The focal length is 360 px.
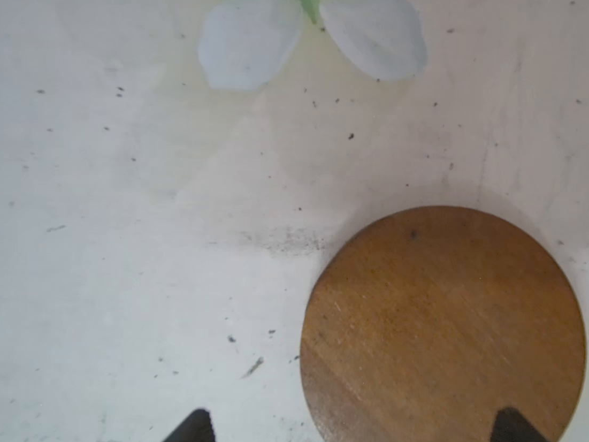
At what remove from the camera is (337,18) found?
0.455ft

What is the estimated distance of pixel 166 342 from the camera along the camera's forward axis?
0.513ft

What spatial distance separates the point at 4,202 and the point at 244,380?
11.6 centimetres

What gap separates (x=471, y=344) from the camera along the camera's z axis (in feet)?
0.415

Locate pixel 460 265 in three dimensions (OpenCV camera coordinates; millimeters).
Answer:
(62, 16, 126)

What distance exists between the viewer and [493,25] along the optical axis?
129 millimetres

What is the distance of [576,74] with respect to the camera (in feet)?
0.409

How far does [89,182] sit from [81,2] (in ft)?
0.212

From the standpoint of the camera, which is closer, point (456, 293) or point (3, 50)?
point (456, 293)

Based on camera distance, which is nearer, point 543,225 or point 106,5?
point 543,225

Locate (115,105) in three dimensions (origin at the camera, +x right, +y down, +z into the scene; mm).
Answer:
(-68, -42, 155)

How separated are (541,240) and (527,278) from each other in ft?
0.064

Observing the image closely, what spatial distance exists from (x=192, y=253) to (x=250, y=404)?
0.063m

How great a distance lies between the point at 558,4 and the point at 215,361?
0.620 ft

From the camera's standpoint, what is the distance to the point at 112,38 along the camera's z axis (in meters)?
0.153

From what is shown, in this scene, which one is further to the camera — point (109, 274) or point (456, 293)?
point (109, 274)

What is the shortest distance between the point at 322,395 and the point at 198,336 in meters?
0.055

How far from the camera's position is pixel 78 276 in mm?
161

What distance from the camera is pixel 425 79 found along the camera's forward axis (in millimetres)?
134

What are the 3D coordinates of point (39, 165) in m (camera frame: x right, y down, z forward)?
(-0.098, -0.020, 0.161)

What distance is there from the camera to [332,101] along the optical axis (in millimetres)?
141
